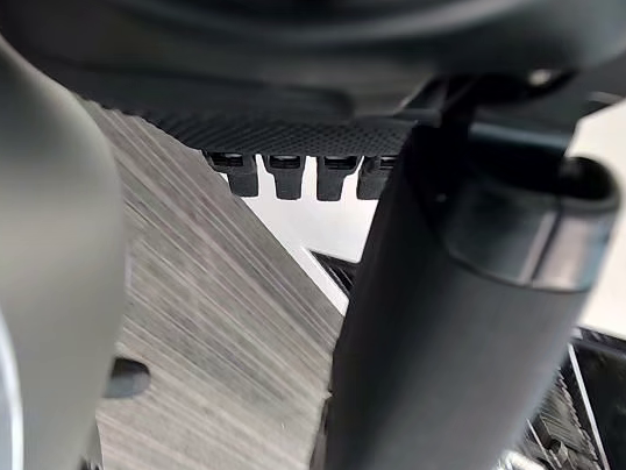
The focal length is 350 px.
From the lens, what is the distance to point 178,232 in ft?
2.00

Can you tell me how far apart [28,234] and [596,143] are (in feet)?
0.71

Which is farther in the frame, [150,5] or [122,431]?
[122,431]

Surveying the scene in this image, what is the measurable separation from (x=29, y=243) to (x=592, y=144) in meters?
0.22

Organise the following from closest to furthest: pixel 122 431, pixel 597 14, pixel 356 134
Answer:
1. pixel 597 14
2. pixel 356 134
3. pixel 122 431

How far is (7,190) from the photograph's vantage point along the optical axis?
79 millimetres

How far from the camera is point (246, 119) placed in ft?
0.24

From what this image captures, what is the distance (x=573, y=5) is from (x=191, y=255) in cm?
64.0

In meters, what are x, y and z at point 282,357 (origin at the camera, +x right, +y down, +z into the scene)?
(-0.068, 0.276, 0.753)

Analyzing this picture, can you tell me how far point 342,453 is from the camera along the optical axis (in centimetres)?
6.3

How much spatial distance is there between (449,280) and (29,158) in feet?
0.33

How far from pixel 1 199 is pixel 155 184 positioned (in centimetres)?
54.6

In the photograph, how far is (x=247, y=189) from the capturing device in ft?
0.48

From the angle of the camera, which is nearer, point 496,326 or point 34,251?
point 496,326

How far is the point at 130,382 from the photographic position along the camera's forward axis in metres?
0.59

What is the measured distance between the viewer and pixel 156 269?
0.60 meters

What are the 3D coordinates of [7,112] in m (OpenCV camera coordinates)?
(-0.072, -0.029, 0.083)

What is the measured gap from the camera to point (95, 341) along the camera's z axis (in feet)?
0.35

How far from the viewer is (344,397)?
62 mm

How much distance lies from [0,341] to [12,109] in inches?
2.13

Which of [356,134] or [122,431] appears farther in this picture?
[122,431]

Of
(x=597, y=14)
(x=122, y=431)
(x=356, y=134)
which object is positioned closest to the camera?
(x=597, y=14)

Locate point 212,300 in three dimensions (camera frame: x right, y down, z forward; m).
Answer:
(-0.193, 0.127, 0.655)
